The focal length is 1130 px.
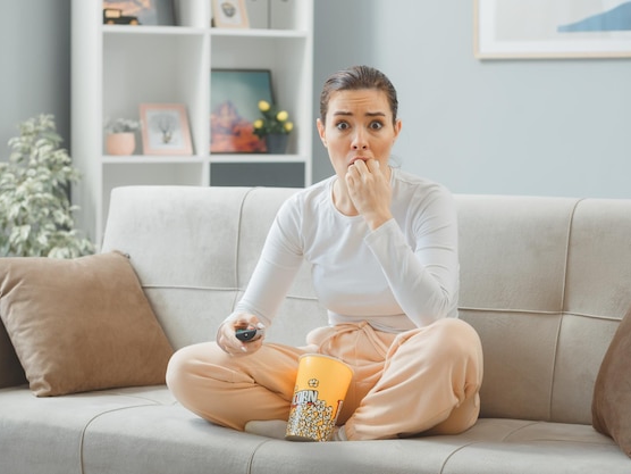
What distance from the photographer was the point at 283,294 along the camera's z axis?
8.16 ft

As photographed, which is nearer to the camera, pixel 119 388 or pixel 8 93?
pixel 119 388

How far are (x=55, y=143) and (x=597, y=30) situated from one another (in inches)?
80.8

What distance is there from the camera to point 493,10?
4258 millimetres

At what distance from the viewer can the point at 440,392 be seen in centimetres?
213

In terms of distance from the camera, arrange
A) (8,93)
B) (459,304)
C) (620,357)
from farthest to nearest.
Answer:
(8,93), (459,304), (620,357)

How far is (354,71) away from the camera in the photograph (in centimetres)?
238

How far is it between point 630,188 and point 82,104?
205 centimetres

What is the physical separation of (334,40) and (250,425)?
2660 mm

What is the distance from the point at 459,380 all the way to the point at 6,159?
8.45 feet

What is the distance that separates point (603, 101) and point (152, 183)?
178 centimetres

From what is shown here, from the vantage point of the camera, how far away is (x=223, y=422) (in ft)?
7.64

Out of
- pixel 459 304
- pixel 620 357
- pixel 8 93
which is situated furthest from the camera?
pixel 8 93

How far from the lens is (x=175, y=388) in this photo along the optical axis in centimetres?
233

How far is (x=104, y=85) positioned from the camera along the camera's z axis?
441 cm

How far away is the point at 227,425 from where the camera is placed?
7.64 feet

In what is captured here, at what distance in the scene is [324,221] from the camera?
2435 mm

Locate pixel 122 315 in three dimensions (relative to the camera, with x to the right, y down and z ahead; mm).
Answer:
(-476, 193, 2790)

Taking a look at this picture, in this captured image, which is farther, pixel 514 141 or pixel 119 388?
pixel 514 141

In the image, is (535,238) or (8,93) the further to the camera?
(8,93)

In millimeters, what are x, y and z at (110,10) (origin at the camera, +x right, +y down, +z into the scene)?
(-757, -835, 4191)

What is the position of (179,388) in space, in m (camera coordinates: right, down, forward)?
(-0.28, 0.31, 2.32)

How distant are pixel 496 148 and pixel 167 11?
4.51ft
